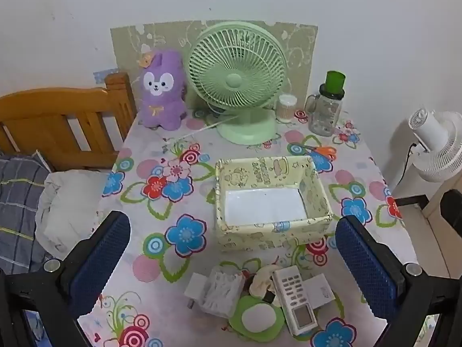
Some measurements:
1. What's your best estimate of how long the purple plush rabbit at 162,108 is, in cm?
21.9 cm
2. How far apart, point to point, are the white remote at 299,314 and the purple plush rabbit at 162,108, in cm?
58.8 cm
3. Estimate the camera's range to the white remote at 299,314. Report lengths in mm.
317 mm
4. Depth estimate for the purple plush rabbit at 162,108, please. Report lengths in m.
0.664 m
